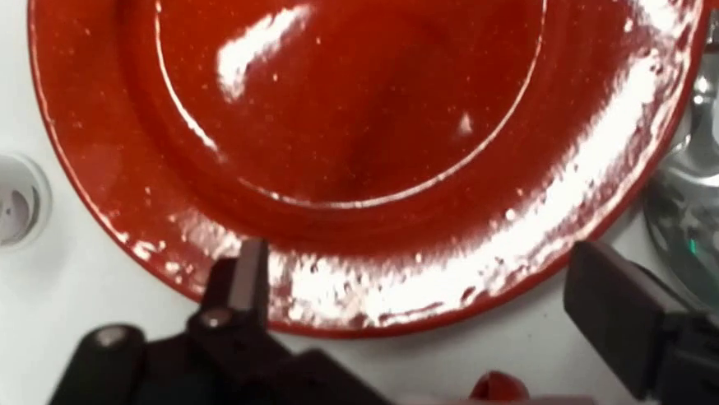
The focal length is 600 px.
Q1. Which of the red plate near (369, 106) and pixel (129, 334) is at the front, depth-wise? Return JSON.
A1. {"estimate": "pixel (129, 334)"}

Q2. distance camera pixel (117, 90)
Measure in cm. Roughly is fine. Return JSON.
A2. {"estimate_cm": 25}

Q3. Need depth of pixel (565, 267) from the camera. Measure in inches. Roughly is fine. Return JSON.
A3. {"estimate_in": 9}

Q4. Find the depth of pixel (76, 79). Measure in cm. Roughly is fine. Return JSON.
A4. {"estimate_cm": 24}

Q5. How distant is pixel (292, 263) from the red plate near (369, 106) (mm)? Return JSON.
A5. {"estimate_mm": 70}

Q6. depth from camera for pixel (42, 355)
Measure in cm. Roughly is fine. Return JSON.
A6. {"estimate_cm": 27}

